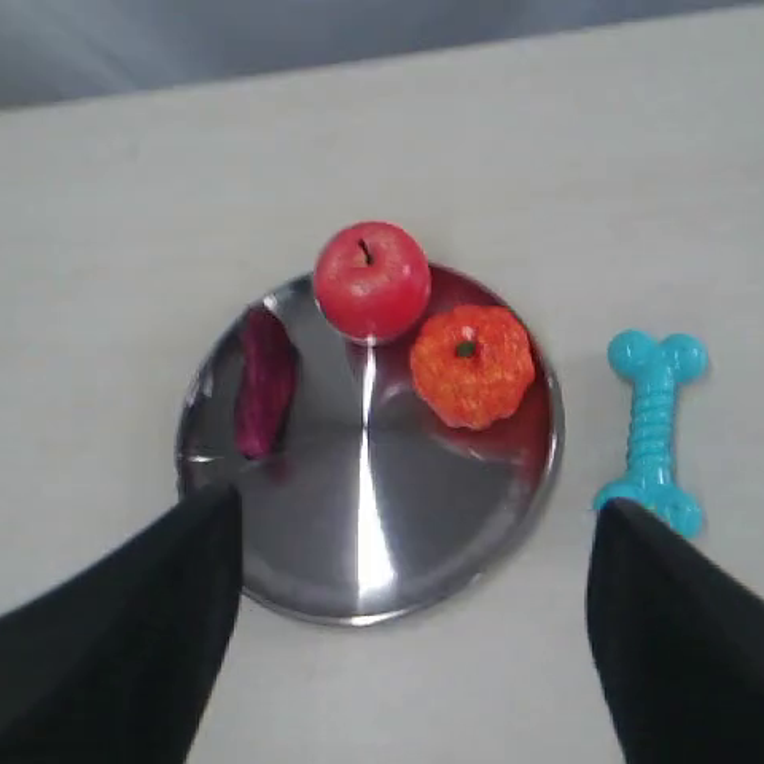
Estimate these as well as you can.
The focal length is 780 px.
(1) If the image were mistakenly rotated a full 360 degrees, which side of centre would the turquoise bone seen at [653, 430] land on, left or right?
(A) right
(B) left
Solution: A
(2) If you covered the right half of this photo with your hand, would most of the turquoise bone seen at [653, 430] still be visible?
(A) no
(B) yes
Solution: A
